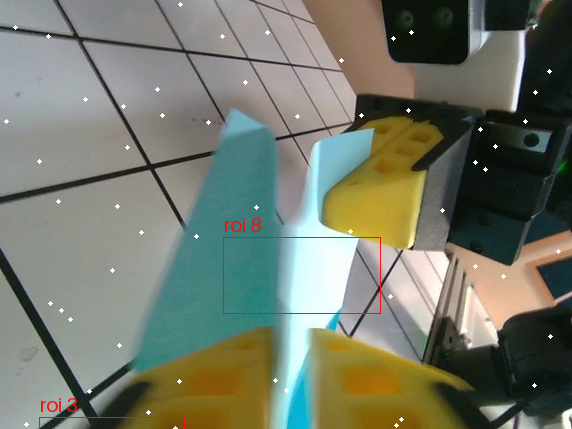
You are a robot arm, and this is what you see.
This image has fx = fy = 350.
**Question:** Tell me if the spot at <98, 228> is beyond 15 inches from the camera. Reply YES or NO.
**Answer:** NO

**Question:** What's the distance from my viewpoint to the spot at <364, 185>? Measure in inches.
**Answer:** 5.3 inches

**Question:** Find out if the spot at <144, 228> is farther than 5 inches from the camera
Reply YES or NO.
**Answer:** YES

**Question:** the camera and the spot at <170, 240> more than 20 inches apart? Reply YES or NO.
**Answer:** NO

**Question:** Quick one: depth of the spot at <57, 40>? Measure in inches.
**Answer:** 8.8 inches

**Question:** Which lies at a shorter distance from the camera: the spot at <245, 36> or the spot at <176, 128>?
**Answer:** the spot at <176, 128>

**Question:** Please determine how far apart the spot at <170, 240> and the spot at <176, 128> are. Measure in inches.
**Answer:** 3.7 inches

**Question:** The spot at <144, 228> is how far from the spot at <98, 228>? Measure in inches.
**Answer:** 1.1 inches

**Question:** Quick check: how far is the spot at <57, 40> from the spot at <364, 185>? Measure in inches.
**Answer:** 8.7 inches

